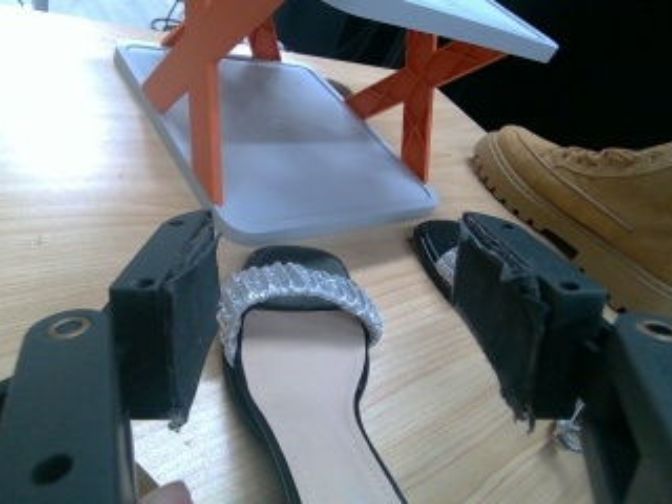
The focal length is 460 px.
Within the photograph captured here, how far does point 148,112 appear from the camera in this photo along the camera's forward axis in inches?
14.20

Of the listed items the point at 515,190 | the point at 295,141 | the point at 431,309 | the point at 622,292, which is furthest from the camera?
the point at 515,190

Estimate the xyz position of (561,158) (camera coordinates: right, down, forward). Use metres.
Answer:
(0.238, -0.099, 0.496)

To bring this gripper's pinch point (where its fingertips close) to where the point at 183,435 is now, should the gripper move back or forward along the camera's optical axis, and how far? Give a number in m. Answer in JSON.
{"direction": "forward", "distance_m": 0.094}

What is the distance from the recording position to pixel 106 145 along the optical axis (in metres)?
0.316

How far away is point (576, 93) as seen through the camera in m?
1.146

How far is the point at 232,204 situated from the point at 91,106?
0.143 metres

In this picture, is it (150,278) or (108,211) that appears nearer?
(150,278)

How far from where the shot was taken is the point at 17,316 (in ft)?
0.682

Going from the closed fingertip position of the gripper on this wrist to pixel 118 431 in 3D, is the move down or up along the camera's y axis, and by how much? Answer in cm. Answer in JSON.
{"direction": "down", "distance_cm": 2.0}

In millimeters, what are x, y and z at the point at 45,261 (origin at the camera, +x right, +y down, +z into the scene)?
(-156, 5, 234)

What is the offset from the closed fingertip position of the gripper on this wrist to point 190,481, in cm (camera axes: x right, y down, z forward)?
(-6.7, 9.8, 8.2)

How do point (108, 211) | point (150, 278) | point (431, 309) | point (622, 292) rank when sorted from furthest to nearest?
point (622, 292) → point (431, 309) → point (108, 211) → point (150, 278)

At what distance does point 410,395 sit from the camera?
0.282m

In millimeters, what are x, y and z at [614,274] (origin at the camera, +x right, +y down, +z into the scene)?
(277, 22, 470)

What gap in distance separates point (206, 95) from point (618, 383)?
0.281 m

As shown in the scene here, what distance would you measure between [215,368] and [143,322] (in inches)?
6.77

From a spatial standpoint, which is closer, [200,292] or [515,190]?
[200,292]

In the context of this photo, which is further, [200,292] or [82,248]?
[82,248]

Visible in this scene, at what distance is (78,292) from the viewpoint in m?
0.230

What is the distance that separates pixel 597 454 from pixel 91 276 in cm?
24.3

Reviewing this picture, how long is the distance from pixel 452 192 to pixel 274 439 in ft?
1.246

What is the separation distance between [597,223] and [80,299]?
0.467 metres

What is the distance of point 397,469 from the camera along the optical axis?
0.244 meters

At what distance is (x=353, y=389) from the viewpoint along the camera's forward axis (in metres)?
0.243

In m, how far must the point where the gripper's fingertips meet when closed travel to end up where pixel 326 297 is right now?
0.135

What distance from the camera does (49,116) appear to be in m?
0.312
